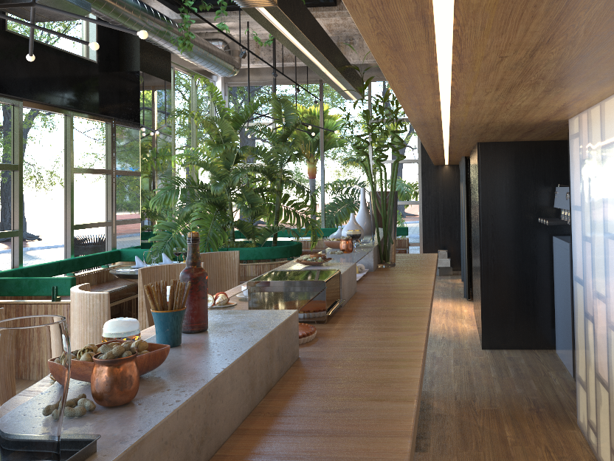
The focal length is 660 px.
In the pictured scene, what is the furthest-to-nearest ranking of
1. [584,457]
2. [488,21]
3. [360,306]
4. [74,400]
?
[584,457] > [360,306] > [488,21] > [74,400]

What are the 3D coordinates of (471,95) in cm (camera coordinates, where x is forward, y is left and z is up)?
(305, -79, 65)

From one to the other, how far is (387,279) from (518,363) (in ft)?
8.46

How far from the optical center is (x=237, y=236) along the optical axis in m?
13.0

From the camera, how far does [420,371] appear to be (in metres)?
1.94

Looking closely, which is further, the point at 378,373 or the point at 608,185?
the point at 608,185

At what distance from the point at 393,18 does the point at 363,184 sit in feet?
37.0

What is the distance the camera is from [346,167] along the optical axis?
12.9 metres

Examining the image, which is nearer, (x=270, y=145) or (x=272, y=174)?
(x=272, y=174)

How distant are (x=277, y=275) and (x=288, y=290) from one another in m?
0.32

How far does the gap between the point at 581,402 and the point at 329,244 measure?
1.91 m

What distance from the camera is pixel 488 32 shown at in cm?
179

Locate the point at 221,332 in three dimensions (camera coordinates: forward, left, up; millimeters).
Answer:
(1875, 231, -275)

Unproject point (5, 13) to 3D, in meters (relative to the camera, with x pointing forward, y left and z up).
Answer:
(6.92, 3.06, 2.22)

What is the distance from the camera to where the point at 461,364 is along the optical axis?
19.3 ft

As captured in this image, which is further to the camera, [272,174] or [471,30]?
[272,174]

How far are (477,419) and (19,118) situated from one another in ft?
18.6

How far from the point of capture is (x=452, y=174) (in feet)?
40.3

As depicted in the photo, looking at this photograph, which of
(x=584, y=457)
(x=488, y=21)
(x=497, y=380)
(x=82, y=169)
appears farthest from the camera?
(x=82, y=169)

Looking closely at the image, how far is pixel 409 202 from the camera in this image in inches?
498

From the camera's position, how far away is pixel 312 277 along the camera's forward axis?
2.78m

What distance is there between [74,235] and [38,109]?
1.65m

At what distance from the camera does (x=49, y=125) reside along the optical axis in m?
7.98
